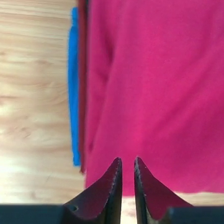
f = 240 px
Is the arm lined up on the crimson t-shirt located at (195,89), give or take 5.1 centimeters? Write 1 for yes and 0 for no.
0
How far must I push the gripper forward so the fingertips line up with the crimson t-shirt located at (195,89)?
Around 4 inches to go.
